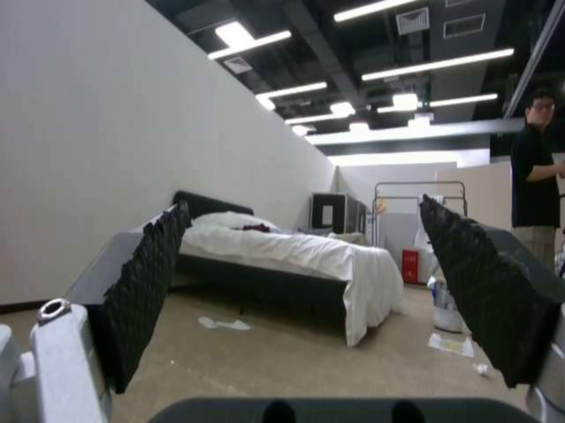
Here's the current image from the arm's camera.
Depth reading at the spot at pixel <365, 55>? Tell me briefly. Roughly 21.0 ft.
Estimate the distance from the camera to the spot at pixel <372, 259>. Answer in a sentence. It's roughly 7.6 ft from the lens.
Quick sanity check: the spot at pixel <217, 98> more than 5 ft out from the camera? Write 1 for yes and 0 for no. 1
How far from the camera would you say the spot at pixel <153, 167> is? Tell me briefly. Somewhere near 9.2 ft.
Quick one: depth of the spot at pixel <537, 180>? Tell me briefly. 7.5 ft from the camera.
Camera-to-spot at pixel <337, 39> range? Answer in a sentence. I'd say 19.0 ft.
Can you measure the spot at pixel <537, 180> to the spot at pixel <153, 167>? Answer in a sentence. My estimate is 11.1 ft.
